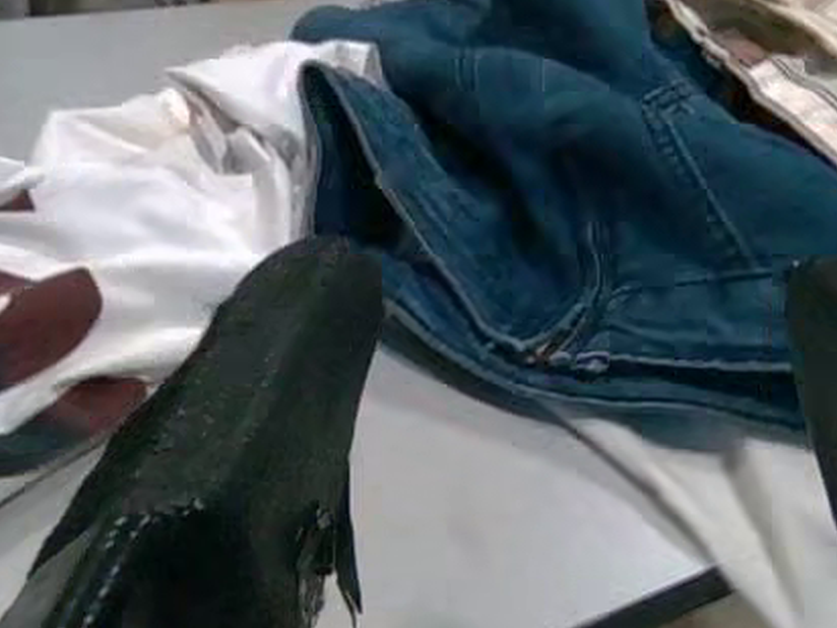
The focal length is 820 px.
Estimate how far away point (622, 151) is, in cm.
28.9
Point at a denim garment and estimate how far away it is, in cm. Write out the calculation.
Location: (586, 236)
Opposite edges: (561, 397), (764, 132)
Apparent span = sqrt((764 - 561)^2 + (397 - 132)^2) = 334 px
True span: about 11.4 cm
Depth = focal length * true span / apparent span = 820 * 11.4 / 334 = 28.0 cm
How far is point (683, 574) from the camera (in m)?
0.221
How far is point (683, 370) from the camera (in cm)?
25.5
